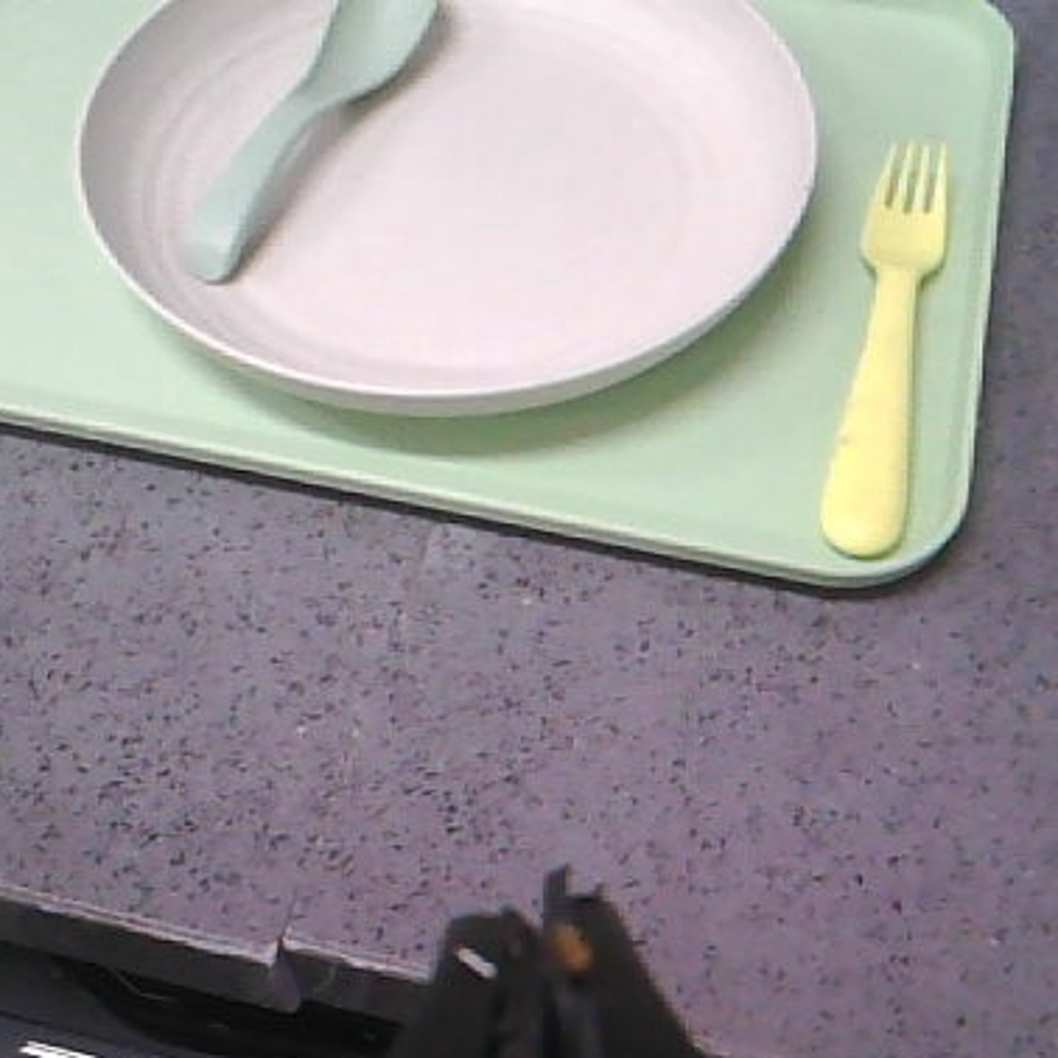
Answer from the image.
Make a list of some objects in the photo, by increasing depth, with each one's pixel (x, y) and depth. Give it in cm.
1. yellow fork: [863, 505], 36.5 cm
2. grey-green spoon: [365, 43], 46.6 cm

